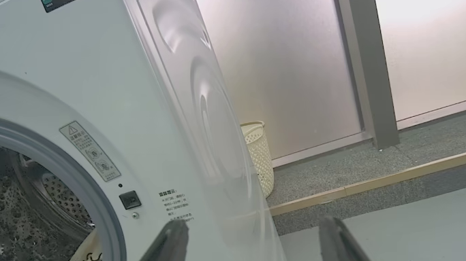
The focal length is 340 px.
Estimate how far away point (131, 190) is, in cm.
43.3
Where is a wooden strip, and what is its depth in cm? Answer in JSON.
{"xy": [372, 183], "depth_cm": 109.4}
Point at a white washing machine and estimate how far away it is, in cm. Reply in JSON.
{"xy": [29, 128], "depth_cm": 40.9}
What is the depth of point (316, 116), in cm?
141.4
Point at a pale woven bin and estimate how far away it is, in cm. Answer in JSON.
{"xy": [253, 128], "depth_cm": 108.3}
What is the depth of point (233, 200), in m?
0.544
